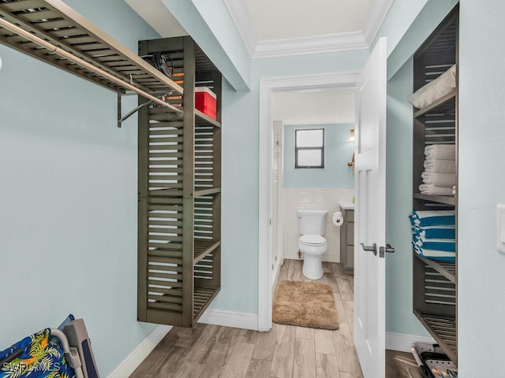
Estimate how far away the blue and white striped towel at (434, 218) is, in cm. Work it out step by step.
Endpoints: (408, 218), (455, 218)
Actual span ≈ 28.1 cm
Span in the image = 455 − 408 = 47 px
Focal length ≈ 280 px
Distance = focal length × actual span / span in the image = 280 × 28.1 / 47 = 167.4 cm
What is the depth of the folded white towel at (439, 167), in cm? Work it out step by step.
Endpoints: (423, 166), (455, 167)
Actual span ≈ 18.8 cm
Span in the image = √((455 − 423)² + (167 − 166)²) = 32 px
Distance = focal length × actual span / span in the image = 280 × 18.8 / 32 = 164.5 cm
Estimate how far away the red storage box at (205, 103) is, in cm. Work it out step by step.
Endpoints: (207, 87), (208, 116)
Actual span ≈ 22.0 cm
Span in the image = √((208 − 207)² + (116 − 87)²) = 29 px
Distance = focal length × actual span / span in the image = 280 × 22.0 / 29 = 212.4 cm
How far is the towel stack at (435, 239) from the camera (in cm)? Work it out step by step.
Endpoints: (432, 210), (432, 259)
Actual span ≈ 29.6 cm
Span in the image = 259 − 210 = 49 px
Distance = focal length × actual span / span in the image = 280 × 29.6 / 49 = 169.1 cm
